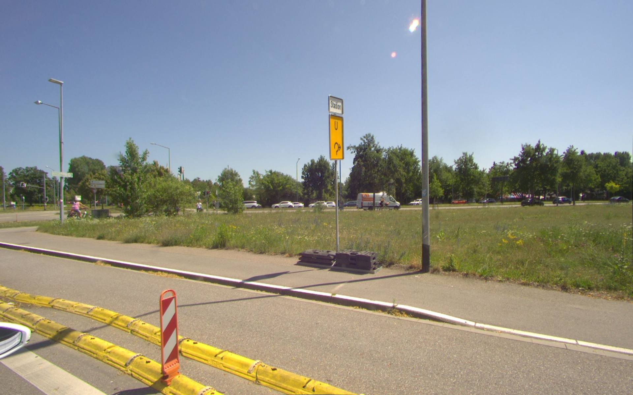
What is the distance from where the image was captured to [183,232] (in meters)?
11.1

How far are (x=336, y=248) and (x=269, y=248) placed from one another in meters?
1.94

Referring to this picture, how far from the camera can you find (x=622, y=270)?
5650mm

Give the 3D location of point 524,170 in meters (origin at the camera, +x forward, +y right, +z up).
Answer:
(54.69, 35.02, 5.40)

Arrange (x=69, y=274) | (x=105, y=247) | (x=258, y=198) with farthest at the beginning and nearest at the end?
(x=258, y=198), (x=105, y=247), (x=69, y=274)

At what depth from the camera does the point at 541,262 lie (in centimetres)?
658

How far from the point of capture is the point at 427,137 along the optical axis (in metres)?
6.36

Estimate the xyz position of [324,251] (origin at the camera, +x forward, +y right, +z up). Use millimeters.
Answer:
(8367, 186, -1189)

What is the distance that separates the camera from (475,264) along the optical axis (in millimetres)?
6390

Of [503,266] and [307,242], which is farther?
[307,242]

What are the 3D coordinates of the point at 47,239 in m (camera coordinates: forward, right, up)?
(13.19, -10.95, -1.41)

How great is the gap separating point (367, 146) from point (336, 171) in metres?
27.3

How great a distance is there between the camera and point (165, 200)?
92.2 ft

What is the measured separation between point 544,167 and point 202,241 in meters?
57.8

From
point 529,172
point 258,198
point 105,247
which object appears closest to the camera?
point 105,247

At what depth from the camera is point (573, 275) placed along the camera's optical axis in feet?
18.1

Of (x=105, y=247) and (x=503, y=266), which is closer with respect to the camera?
(x=503, y=266)

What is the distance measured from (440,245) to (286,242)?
4.63 m

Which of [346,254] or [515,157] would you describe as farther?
[515,157]

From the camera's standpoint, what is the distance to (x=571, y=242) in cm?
901

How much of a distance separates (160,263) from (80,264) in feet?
7.86

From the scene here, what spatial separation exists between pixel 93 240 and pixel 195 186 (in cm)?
1642

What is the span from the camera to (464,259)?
22.7ft
